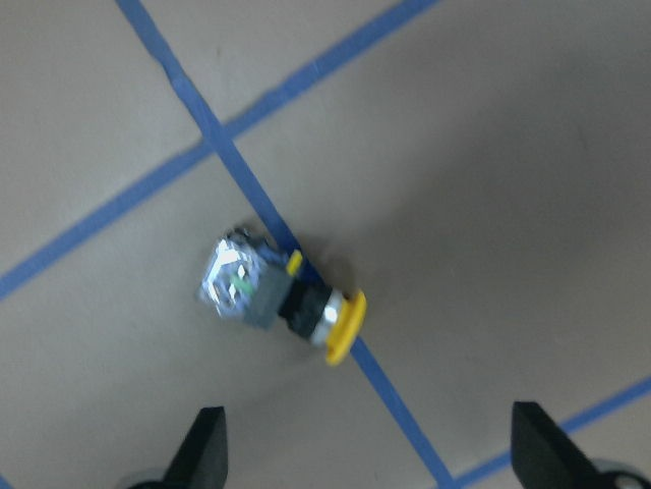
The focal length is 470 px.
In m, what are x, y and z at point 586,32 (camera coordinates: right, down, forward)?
(0.121, -0.100, 0.220)

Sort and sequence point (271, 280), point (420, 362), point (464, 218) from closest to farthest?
point (271, 280) < point (464, 218) < point (420, 362)

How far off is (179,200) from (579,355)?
9.31 inches

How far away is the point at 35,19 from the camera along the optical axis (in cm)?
22.1

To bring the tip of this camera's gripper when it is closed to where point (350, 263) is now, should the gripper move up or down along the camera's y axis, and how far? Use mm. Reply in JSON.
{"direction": "up", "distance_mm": 48}

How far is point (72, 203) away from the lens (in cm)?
24.6

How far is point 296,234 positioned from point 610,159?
16.3 centimetres

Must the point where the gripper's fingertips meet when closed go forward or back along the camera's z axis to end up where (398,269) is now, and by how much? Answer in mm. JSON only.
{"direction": "forward", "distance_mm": 94}

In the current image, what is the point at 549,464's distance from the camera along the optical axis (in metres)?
0.118

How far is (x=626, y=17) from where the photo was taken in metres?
0.218

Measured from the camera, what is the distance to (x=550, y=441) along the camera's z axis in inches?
4.70

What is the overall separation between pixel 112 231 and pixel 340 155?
12.7 cm

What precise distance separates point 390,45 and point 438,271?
11.7cm

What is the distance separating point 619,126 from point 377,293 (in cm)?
14.6

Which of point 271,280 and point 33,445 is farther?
point 33,445

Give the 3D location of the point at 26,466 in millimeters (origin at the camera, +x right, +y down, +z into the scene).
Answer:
(-188, 137, 292)

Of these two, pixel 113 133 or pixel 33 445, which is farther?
pixel 33 445

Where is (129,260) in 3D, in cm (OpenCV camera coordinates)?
(-10.7, 0.7, 25.4)

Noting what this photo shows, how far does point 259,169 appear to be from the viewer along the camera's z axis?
0.787 ft

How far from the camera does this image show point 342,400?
0.277m

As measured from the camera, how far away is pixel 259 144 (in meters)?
0.236

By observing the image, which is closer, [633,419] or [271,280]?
[271,280]

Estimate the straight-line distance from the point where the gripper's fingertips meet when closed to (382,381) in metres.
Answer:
0.116

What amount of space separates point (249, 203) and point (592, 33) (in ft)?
0.602

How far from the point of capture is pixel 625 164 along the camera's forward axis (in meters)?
0.236

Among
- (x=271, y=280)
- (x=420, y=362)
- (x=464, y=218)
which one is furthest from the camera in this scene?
(x=420, y=362)

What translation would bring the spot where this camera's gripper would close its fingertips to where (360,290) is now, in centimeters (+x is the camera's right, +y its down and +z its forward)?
(0.5, -3.3, 9.8)
